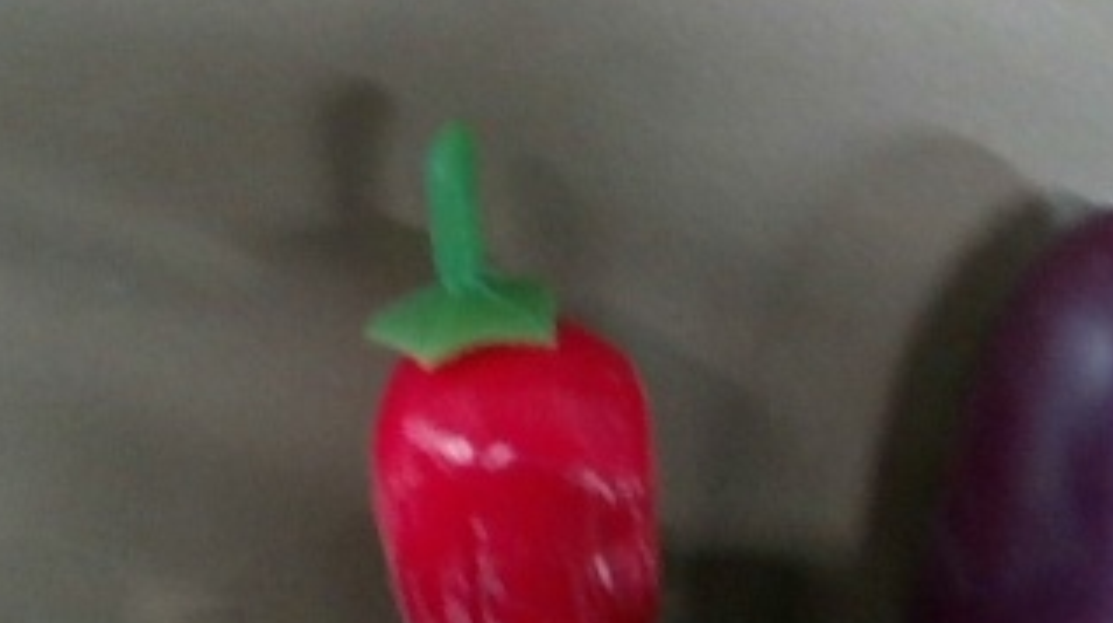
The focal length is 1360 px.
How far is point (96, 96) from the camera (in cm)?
14.2
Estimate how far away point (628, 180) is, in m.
0.154
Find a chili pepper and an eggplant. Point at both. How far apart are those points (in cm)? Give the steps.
Chili pepper: pixel (509, 428), depth ~ 14.0 cm
Eggplant: pixel (1093, 610), depth ~ 13.6 cm
Offset across the image ~ 6.2 cm
Depth offset = 14.0 - 13.6 = 0.4 cm
Straight-line distance = sqrt(offset across the image**2 + depth offset**2) = sqrt(6.2**2 + 0.4**2) = 6.2 cm
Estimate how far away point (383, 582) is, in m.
0.164
